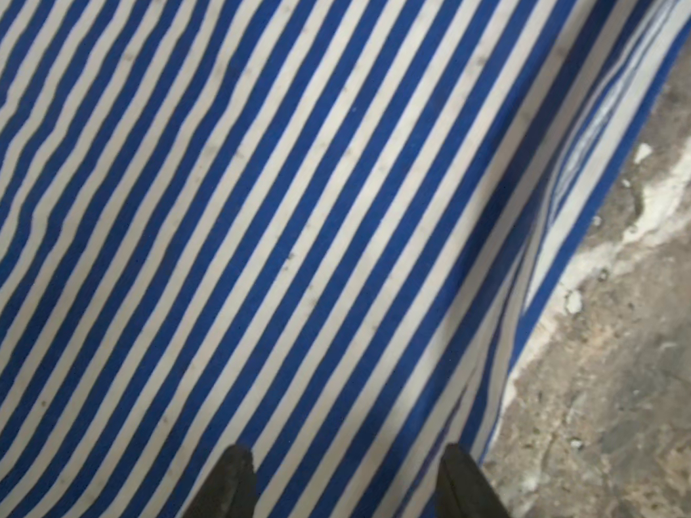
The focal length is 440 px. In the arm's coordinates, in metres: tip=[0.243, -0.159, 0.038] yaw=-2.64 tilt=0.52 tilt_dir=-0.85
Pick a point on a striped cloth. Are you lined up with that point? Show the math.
Striped cloth: pixel (182, 115)
Where the gripper would land: (359, 410)
Offset right in the picture ≈ -0.052 m
Offset up in the picture ≈ 0.081 m
Picture right, in the arm's axes = (cos(yaw), sin(yaw)) = (cos(-2.64), sin(-2.64)) = (-0.877, -0.481)
Picture up, in the arm's axes = (-sin(yaw), cos(yaw)) = (0.481, -0.877)
Move = offset right × picture right + offset up × picture up = -0.052 × (-0.877, -0.481) + 0.081 × (0.481, -0.877) = (0.085, -0.046) m
New position = tip + move = (0.243, -0.159) + (0.085, -0.046) = (0.328, -0.205) m
Distance to move = √(0.085² + (-0.046)²) = 0.097 m
Lined up (within 0.02 m)? 0.097 ≥ 0.02, so no
